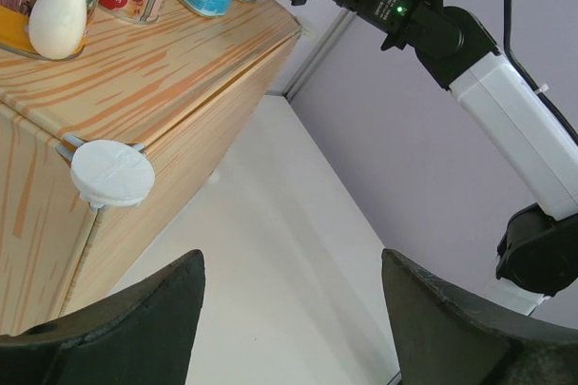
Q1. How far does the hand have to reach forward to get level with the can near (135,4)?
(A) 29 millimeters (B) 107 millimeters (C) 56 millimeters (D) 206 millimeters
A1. D

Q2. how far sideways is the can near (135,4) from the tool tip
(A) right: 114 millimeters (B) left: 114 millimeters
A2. B

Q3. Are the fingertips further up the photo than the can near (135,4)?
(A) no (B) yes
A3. A

